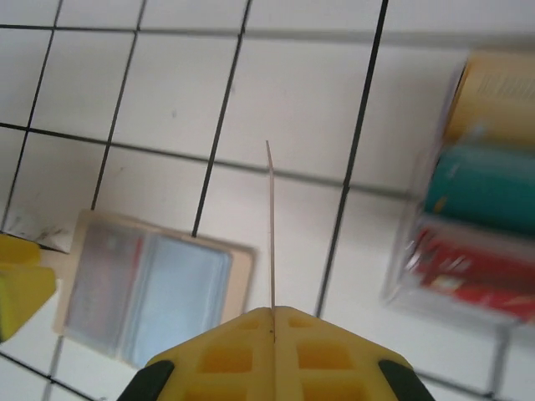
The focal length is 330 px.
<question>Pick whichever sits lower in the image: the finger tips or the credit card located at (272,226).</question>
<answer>The finger tips.</answer>
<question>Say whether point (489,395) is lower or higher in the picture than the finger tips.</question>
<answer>Lower.</answer>
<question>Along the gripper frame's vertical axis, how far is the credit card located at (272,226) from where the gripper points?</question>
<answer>Down by 1.6 inches.</answer>
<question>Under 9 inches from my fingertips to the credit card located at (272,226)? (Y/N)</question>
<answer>Y.</answer>
